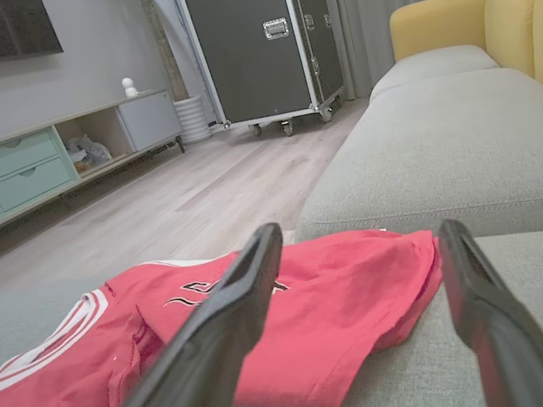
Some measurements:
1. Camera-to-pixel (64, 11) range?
Roughly 2.82 m.
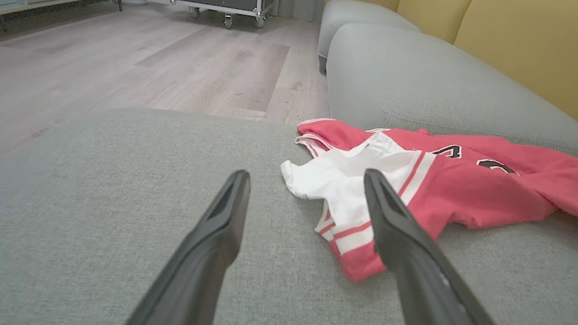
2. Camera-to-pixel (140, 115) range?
Roughly 0.38 m.
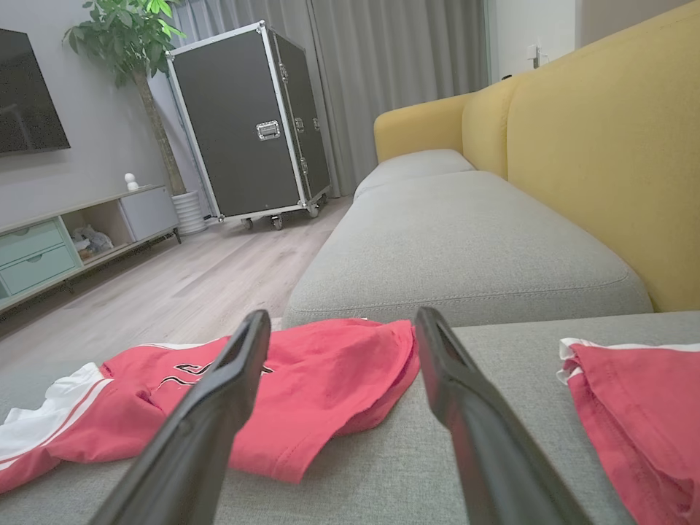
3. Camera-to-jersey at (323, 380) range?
Roughly 0.28 m.
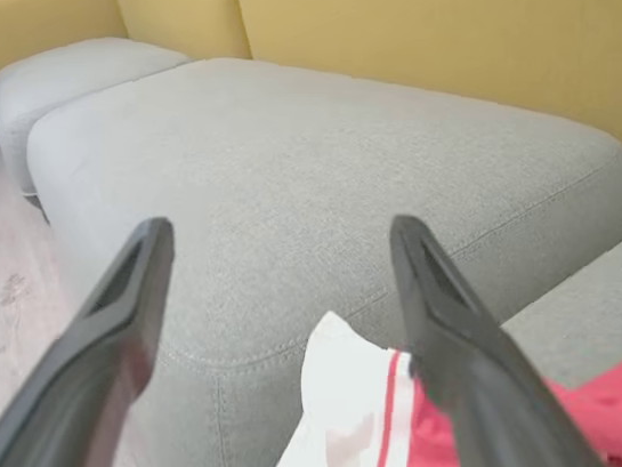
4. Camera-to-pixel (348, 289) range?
Roughly 0.46 m.
